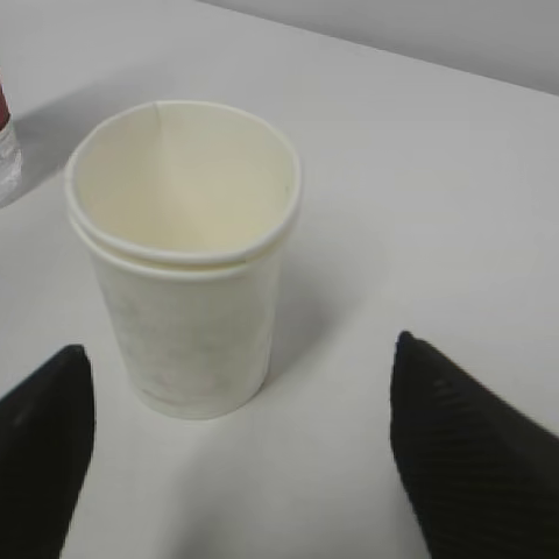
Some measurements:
<question>Does shifting the cup leftward increase its distance from the gripper?</question>
<answer>Yes.</answer>
<question>Would advancing the gripper 2 inches along its pointing direction carry the fingertips beyond the point level with the cup?</question>
<answer>No.</answer>
